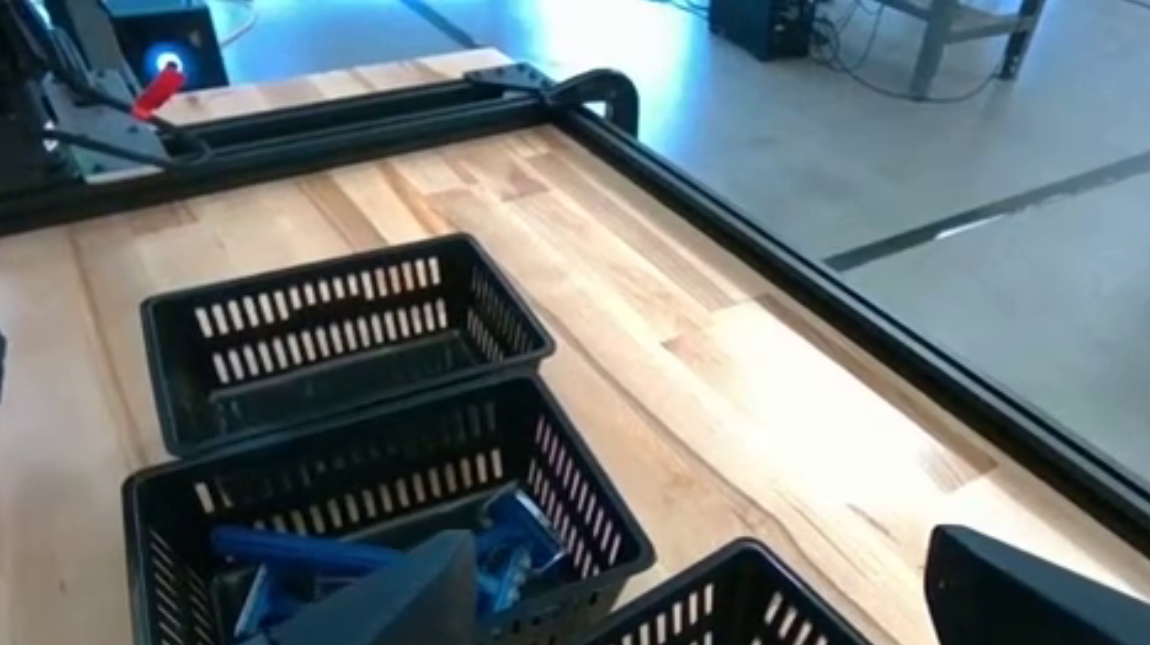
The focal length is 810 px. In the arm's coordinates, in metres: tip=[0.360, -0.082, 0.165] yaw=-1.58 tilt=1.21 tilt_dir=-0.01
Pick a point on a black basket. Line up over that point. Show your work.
Black basket: pixel (284, 345)
Going straight down, the gripper lands: below the image
Error right in the image ≈ -0.186 m
Error up in the image ≈ 0.254 m
Image right, in the arm's axes = (cos(yaw), sin(yaw)) = (cos(-1.58), sin(-1.58)) = (-0.009, -1.000)
Image up, in the arm's axes = (-sin(yaw), cos(yaw)) = (1.000, -0.009)
Move = error right × image right + error up × image up = -0.186 × (-0.009, -1.000) + 0.254 × (1.000, -0.009) = (0.256, 0.184) m
Target = tip + move = (0.360, -0.082) + (0.256, 0.184) = (0.616, 0.102) m
Length of the move = √(0.256² + 0.184²) = 0.315 m
Lined up before the move (within 0.02 m)? 0.315 ≥ 0.02, so no
